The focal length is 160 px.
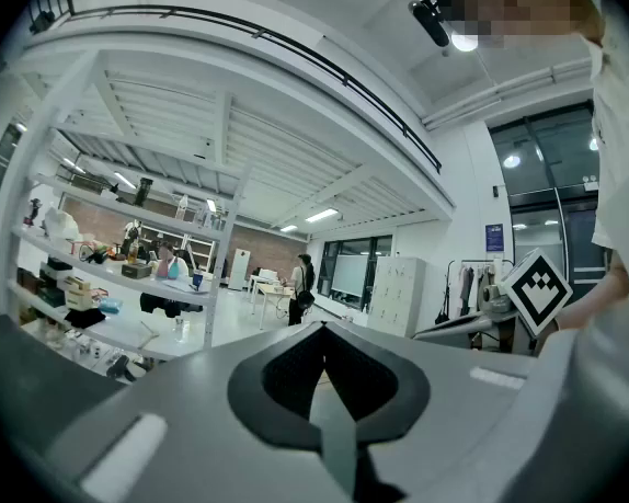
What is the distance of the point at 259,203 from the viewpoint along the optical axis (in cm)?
444.9

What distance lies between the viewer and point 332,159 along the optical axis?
217.4 centimetres

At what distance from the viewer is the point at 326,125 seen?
1.310 m

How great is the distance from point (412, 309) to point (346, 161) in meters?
2.779

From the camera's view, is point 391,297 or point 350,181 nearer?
point 350,181

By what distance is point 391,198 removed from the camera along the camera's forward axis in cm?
294.6

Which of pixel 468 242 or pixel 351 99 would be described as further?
pixel 468 242

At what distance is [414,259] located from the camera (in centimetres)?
275.6

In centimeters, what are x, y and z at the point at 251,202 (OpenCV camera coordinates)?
(-180.1, -138.5, 445.5)

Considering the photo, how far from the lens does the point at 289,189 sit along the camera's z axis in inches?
131.39

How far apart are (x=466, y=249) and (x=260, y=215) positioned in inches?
224.11

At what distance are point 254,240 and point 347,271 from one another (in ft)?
11.261

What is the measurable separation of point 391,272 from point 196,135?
4155 millimetres

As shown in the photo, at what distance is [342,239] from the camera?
5.249 metres

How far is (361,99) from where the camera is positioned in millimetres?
1299

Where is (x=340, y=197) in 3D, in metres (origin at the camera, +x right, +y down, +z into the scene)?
(0.534, -1.130, 3.332)

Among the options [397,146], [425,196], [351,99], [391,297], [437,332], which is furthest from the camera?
[391,297]

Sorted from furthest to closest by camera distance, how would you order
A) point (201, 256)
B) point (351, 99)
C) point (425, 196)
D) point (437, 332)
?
point (201, 256) → point (425, 196) → point (351, 99) → point (437, 332)

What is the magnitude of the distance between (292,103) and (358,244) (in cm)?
440.7

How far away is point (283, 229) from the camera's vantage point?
5.649 meters

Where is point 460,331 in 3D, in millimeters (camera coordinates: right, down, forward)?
(156, 90, 133)

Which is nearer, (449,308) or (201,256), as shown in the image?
(449,308)

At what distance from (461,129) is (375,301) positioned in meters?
4.416
